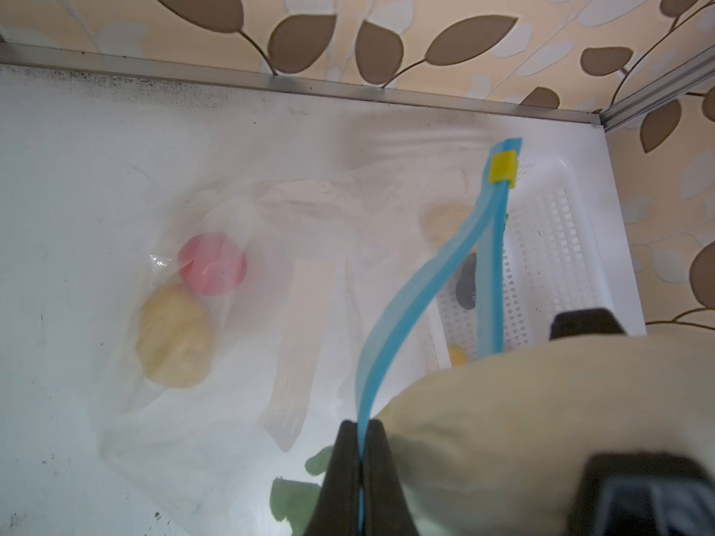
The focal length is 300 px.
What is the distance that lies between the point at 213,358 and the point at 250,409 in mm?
67

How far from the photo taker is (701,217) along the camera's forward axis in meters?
0.520

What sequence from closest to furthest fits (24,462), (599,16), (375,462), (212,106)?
(375,462) → (24,462) → (212,106) → (599,16)

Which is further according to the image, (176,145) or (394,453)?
(176,145)

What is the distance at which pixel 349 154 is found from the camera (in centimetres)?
41.2

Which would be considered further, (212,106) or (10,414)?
(212,106)

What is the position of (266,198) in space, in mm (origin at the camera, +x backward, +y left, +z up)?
(-370, 112, 79)

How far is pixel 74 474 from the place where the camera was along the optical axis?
0.282 meters

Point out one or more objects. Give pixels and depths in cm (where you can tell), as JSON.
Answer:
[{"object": "round red tomato", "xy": [212, 265], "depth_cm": 34.1}, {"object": "lumpy tan potato", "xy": [175, 336]}, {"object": "zipper", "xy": [402, 315]}, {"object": "little yellow slider", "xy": [504, 168]}, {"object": "bag", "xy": [259, 353], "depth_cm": 34.4}]

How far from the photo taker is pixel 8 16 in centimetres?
30.3

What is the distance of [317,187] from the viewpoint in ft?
1.286

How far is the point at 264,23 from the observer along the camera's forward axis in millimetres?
342

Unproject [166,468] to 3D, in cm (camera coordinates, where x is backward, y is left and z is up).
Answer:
(-30.3, 19.2, -18.8)

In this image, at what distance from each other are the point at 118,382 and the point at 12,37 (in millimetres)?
359

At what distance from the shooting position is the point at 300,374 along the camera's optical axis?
1.164 ft

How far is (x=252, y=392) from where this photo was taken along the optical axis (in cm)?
33.6

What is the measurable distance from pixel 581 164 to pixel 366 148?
435 millimetres

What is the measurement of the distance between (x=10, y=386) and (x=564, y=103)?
2.853ft
